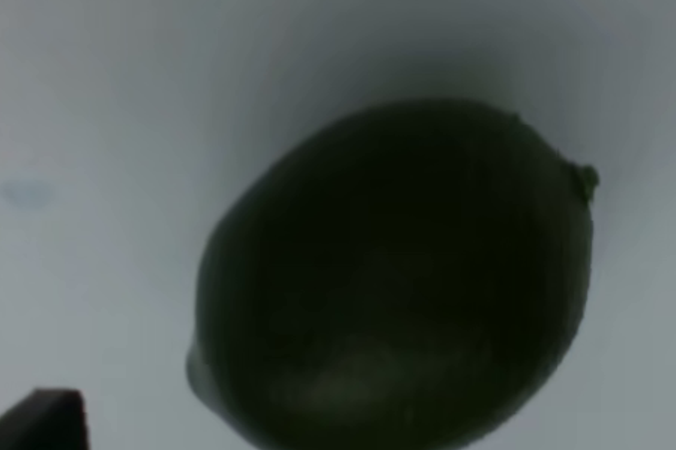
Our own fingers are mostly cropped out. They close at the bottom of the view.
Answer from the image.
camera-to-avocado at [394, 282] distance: 14.1 centimeters
